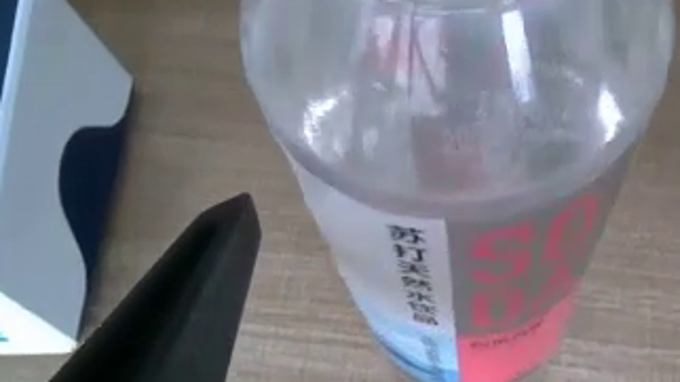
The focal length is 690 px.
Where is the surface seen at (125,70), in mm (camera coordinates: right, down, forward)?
(-79, -45, 287)

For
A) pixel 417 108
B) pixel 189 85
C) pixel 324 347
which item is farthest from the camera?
pixel 189 85

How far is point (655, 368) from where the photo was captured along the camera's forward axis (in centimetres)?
20.9

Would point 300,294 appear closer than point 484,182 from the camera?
No

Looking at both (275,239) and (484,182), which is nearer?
(484,182)

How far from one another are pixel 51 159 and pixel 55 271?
3.5cm

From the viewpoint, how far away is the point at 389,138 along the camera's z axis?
8.6 cm

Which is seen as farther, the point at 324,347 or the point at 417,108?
the point at 324,347

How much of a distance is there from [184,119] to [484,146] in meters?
0.227

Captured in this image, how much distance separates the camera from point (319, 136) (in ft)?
0.297

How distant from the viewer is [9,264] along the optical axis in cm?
21.4

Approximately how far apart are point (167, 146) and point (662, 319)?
198 millimetres

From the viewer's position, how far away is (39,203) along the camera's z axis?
0.752 ft

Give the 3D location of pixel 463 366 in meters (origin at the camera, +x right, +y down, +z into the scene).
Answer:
(0.027, 0.038, 0.146)

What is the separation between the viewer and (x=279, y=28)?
0.089 m

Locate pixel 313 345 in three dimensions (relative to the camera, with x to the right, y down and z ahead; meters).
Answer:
(-0.008, 0.053, 0.238)

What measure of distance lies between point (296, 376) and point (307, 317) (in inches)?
0.82

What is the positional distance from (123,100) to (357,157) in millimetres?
210

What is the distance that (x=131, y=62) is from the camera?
0.313m

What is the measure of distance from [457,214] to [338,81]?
0.022m

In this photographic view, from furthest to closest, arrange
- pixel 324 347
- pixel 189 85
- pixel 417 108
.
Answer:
1. pixel 189 85
2. pixel 324 347
3. pixel 417 108

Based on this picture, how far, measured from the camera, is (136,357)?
0.296 ft

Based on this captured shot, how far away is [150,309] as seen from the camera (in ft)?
0.314
